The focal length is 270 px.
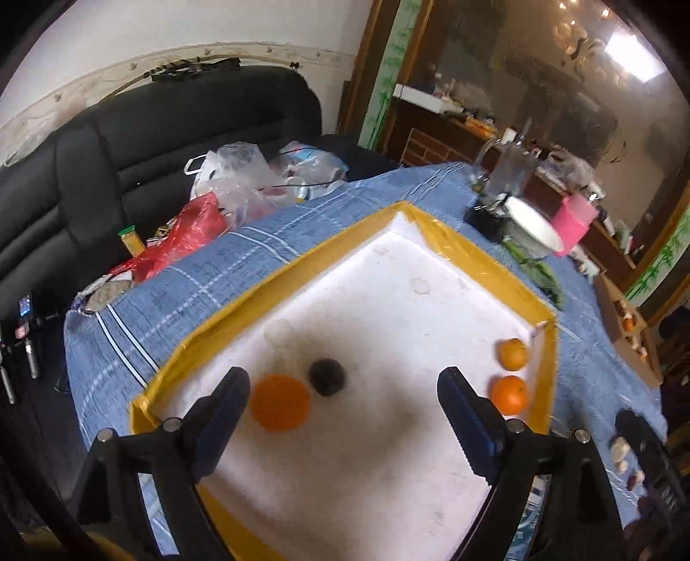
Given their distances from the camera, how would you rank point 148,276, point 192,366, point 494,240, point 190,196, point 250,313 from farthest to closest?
point 190,196
point 148,276
point 494,240
point 250,313
point 192,366

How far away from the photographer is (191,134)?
1.997ft

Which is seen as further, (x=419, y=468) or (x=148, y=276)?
(x=148, y=276)

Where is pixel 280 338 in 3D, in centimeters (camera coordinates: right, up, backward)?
(-4.5, -3.0, -18.7)

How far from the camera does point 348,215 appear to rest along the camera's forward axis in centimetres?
29.8

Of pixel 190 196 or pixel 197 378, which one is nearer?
pixel 197 378

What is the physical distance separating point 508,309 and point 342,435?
235 millimetres

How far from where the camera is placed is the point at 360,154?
1.00 meters

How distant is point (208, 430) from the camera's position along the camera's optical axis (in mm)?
68

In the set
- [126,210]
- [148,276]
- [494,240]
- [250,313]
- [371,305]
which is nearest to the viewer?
[250,313]

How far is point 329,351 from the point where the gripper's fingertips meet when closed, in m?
0.06

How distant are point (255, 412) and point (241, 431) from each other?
0.079 feet

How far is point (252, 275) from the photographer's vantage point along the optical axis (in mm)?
211

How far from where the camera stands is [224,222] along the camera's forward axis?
513 mm

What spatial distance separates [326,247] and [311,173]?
0.65m

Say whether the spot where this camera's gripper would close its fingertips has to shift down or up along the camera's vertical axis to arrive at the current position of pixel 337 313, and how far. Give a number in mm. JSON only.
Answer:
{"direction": "up", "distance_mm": 22}

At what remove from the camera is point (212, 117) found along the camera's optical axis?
632 mm

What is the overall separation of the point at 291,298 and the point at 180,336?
0.09m

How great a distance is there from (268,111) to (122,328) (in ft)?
3.12

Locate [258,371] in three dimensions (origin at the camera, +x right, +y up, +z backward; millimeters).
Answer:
(-56, -50, -168)

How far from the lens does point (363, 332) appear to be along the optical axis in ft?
0.69

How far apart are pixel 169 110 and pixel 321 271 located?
2.590 ft

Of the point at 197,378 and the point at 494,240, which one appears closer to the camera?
the point at 197,378

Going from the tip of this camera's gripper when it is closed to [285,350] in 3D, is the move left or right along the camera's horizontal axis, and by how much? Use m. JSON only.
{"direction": "left", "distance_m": 0.041}

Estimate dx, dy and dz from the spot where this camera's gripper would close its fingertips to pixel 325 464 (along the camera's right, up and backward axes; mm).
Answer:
(-10, -69, -10)

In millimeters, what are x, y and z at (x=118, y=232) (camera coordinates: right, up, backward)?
(-632, 182, -531)

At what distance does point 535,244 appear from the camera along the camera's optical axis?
331 mm
